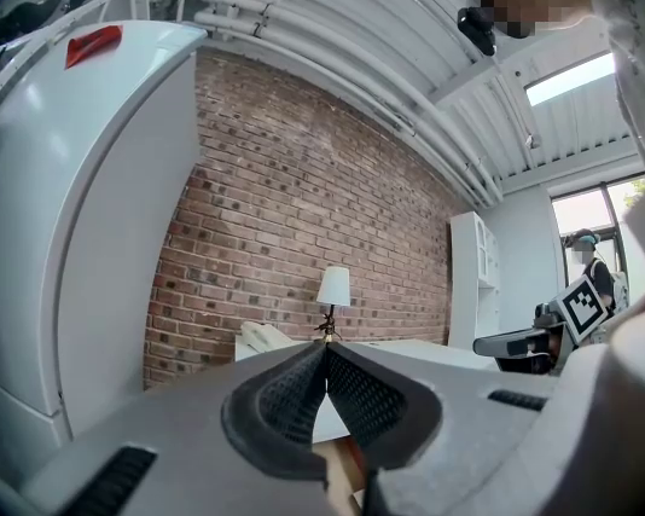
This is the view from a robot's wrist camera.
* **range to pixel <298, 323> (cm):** 85.7
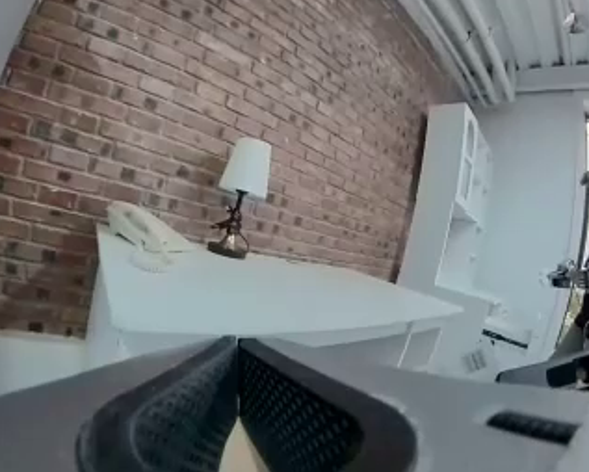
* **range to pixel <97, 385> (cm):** 6.4
